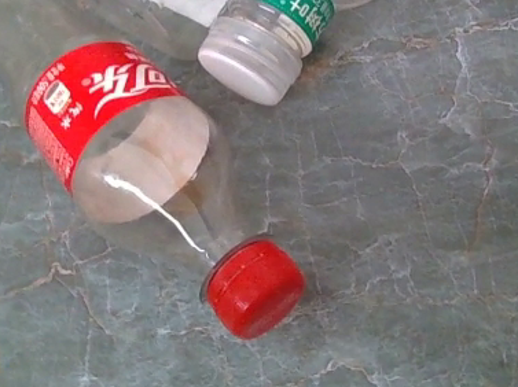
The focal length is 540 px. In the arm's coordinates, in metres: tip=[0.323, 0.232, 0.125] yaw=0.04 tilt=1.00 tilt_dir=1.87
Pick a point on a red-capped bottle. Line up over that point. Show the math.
Red-capped bottle: pixel (135, 158)
Spot straight below the gripper: (378, 376)
Error right in the picture ≈ -0.068 m
Error up in the picture ≈ 0.070 m
Picture right, in the arm's axes = (cos(yaw), sin(yaw)) = (cos(0.04), sin(0.04)) = (0.999, 0.040)
Picture up, in the arm's axes = (-sin(yaw), cos(yaw)) = (-0.040, 0.999)
Move = error right × picture right + error up × picture up = -0.068 × (0.999, 0.040) + 0.070 × (-0.040, 0.999) = (-0.071, 0.067) m
Goal = tip + move = (0.323, 0.232) + (-0.071, 0.067) = (0.252, 0.299) m
Length of the move = √((-0.071)² + 0.067²) = 0.098 m
Lined up before moving (within 0.02 m)? 0.098 ≥ 0.02, so no
